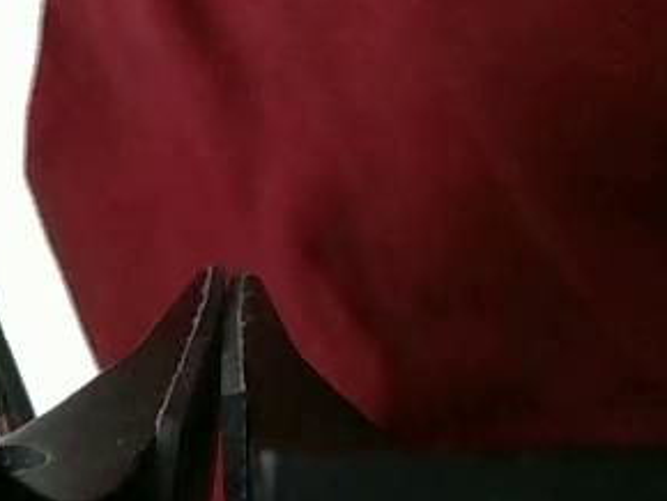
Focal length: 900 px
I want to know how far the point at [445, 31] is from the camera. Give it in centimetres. The point at [445, 31] sits about 10.7 cm away.
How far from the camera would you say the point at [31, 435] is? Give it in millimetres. It's roughly 80 mm from the lens.
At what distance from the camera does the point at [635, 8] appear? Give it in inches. That's 3.5 in.
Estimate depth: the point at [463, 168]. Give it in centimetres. 11.4 cm or so.
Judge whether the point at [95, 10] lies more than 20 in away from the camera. no
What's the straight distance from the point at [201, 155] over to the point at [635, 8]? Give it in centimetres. They're about 9.9 cm apart.
